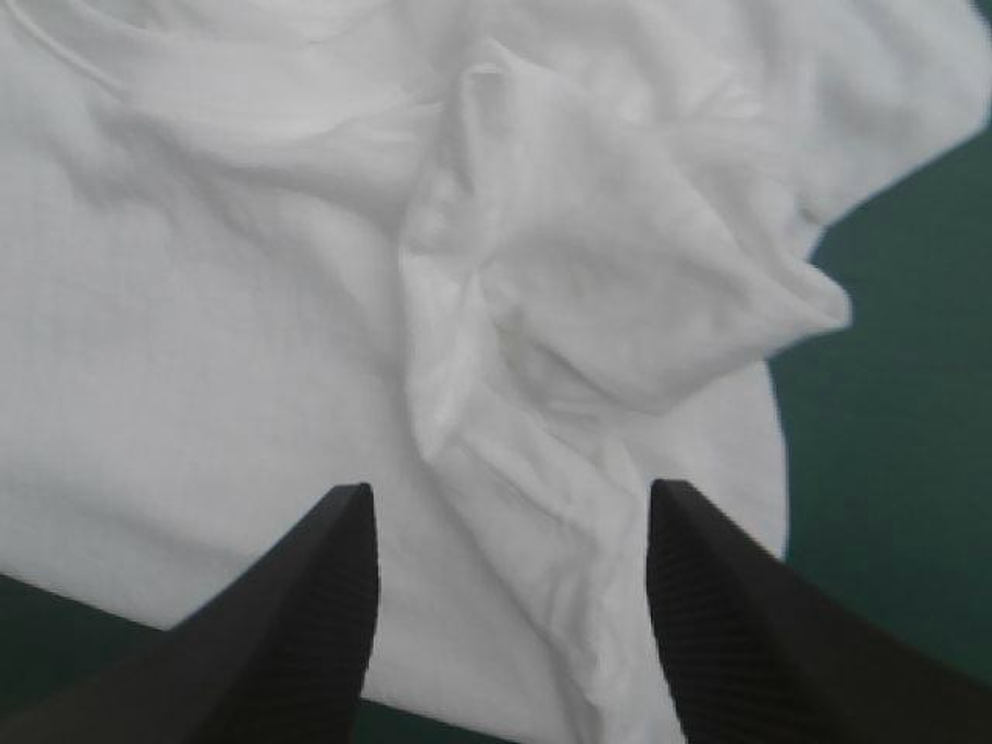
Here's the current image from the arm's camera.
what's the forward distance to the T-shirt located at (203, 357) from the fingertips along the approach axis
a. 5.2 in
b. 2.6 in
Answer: a
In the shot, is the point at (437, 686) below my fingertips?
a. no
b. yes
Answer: b
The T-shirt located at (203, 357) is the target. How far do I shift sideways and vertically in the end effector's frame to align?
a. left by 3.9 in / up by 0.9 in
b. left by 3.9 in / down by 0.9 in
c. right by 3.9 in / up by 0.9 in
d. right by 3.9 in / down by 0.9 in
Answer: b
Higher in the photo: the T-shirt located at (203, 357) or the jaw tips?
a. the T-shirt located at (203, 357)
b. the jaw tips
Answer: a
